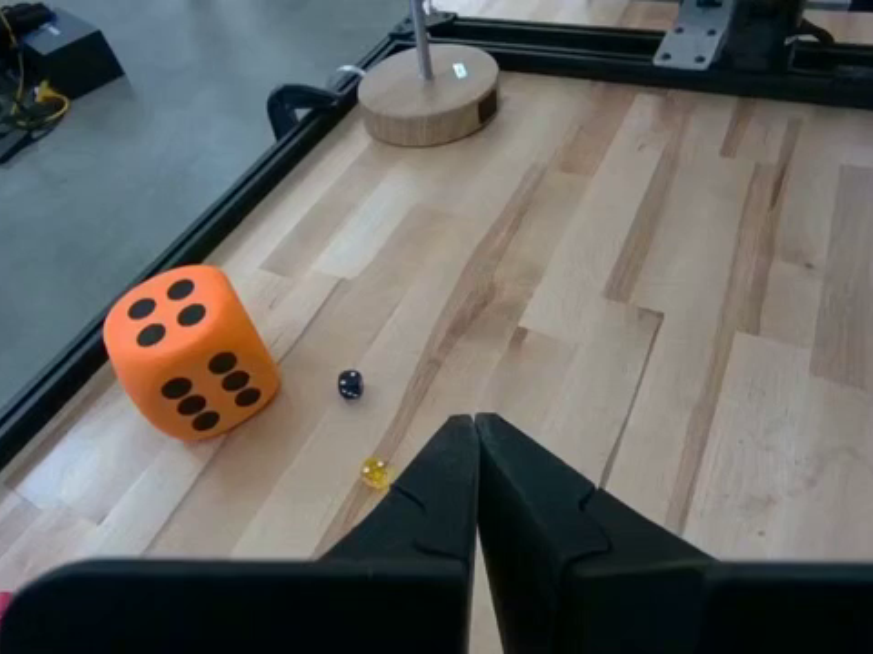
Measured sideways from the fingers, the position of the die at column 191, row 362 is 14.1 centimeters to the left.
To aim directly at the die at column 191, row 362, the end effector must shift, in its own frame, down.
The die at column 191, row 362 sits 33.3 centimeters from the camera.
